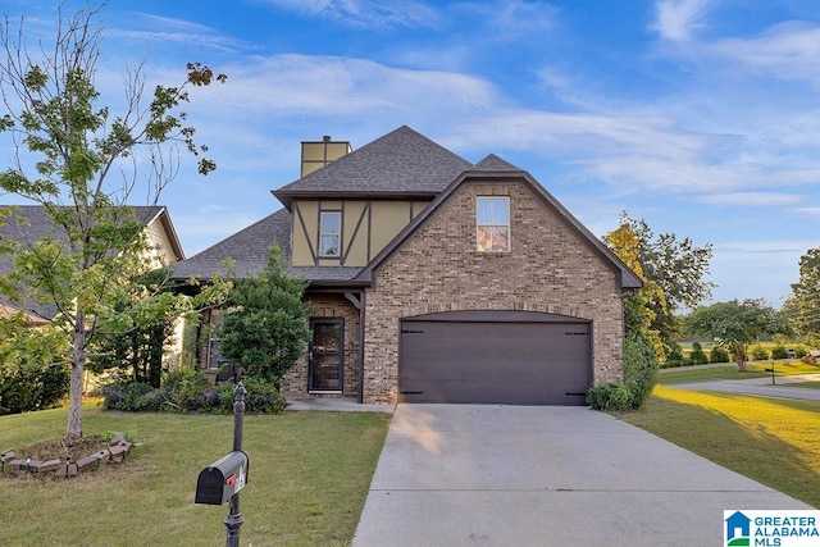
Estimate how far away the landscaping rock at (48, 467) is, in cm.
594.5
